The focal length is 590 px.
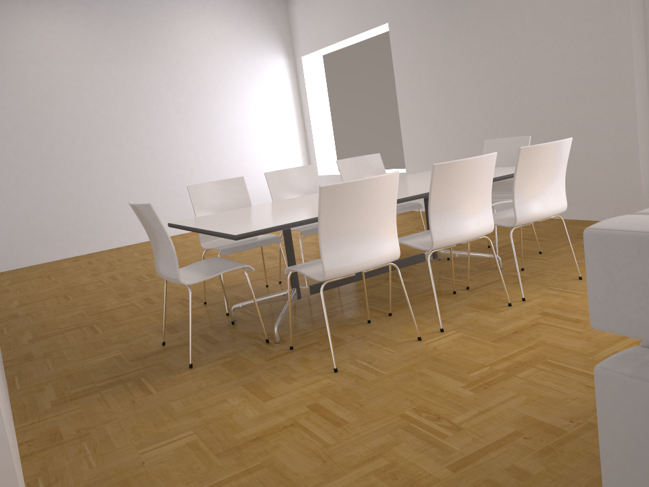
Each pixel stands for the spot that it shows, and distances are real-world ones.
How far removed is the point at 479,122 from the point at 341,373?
14.7ft

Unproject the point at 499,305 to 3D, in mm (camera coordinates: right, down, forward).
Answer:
(1058, 373, 3613)

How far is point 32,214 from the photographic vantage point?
7943 mm

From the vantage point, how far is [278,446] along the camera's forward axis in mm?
2323

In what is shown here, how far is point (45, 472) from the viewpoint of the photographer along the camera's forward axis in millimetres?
2380

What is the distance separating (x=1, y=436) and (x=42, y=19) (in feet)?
24.7

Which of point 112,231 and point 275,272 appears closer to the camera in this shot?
point 275,272

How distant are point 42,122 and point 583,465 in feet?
25.9

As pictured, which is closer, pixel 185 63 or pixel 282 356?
pixel 282 356

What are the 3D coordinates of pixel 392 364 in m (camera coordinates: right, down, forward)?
(0.33, 0.60, 2.96)

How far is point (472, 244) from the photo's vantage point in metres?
5.40

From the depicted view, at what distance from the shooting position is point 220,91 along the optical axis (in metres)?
9.13

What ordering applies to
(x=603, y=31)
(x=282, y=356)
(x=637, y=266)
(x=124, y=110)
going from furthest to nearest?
(x=124, y=110) → (x=603, y=31) → (x=282, y=356) → (x=637, y=266)

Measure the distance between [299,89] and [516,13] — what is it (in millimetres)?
4575

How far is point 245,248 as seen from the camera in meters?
4.26

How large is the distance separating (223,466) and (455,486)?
859 mm

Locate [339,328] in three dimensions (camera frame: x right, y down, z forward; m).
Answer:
(0.09, 0.51, 3.61)

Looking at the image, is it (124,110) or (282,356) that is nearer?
(282,356)

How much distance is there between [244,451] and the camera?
232cm

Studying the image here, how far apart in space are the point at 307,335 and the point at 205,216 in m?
1.19

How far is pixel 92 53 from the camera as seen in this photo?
8149 mm

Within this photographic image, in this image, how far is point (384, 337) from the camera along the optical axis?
335 cm

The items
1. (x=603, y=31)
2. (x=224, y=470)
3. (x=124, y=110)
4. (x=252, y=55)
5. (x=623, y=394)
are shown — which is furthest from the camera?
(x=252, y=55)
